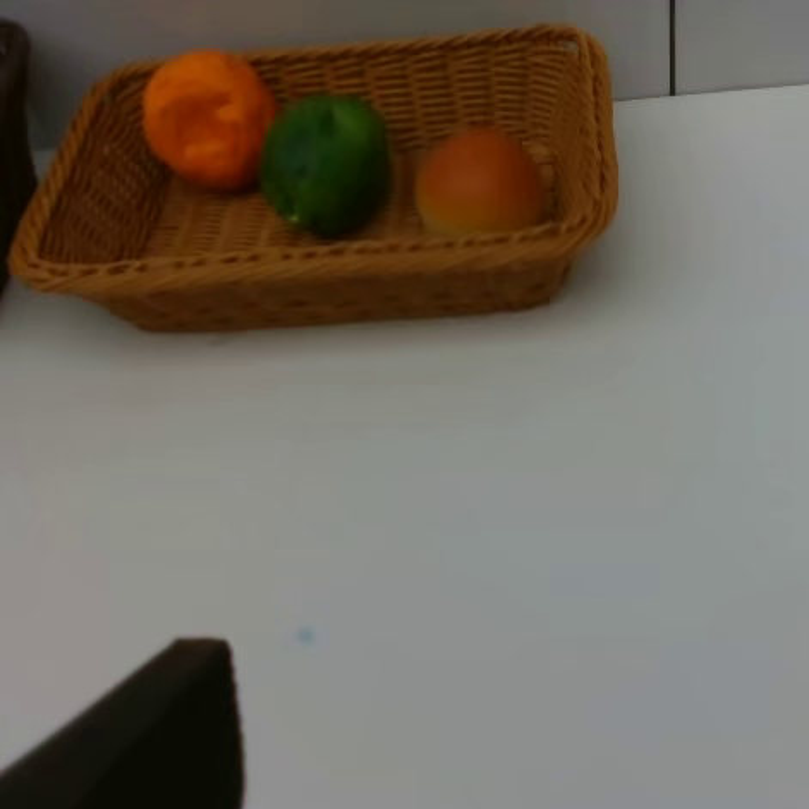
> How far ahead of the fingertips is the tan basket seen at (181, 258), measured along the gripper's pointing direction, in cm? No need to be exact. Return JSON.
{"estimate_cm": 38}
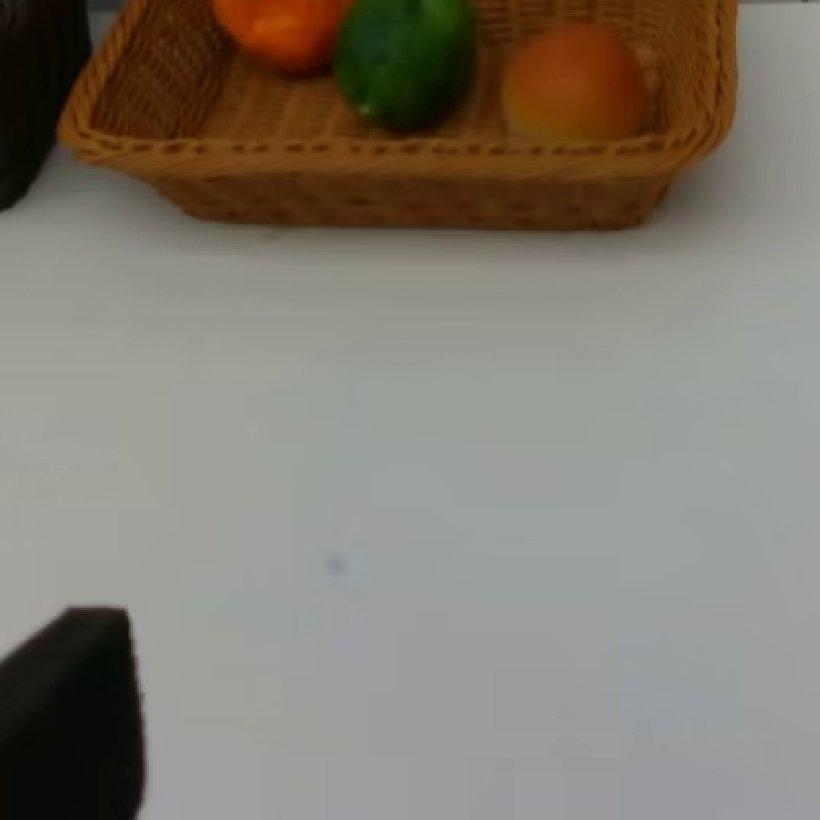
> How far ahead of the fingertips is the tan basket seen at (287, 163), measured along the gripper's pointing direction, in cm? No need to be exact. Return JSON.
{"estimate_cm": 39}
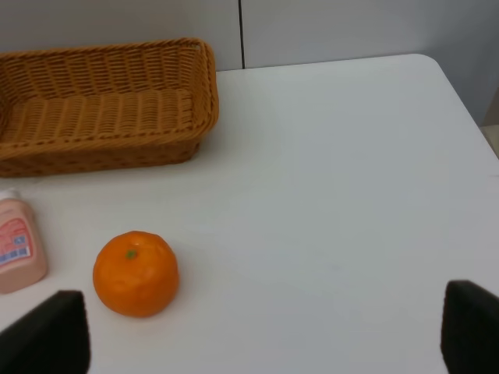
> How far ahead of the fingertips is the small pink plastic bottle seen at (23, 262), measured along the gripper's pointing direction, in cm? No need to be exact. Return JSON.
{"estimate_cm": 27}
